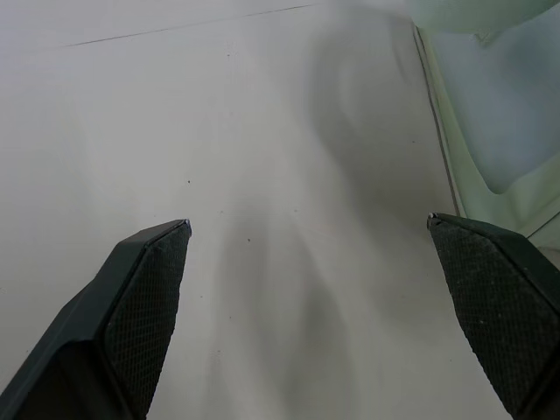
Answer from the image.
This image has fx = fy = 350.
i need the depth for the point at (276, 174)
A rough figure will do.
about 17 cm
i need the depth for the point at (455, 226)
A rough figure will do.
about 9 cm
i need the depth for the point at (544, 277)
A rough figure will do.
about 6 cm
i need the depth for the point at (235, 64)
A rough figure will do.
about 21 cm
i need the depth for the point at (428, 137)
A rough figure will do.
about 19 cm
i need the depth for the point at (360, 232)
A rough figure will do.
about 16 cm
